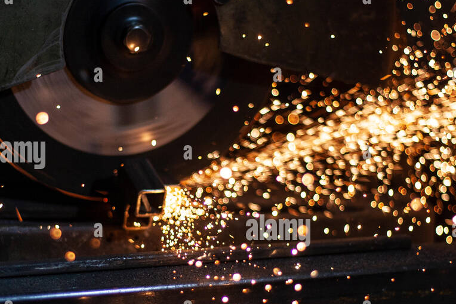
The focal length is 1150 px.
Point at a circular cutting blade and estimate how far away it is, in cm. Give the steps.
Position in the image: (123, 119)
Opposite edges: (29, 117), (215, 94)
Apparent span = √((215 − 29)² + (117 − 94)²) = 187 px
Physical span ≈ 21.0 cm
Depth = focal length × physical span / apparent span = 1150 × 21.0 / 187 = 129.1 cm
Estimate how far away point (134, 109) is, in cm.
128.8
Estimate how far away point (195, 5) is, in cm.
126.2
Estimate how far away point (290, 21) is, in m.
1.266
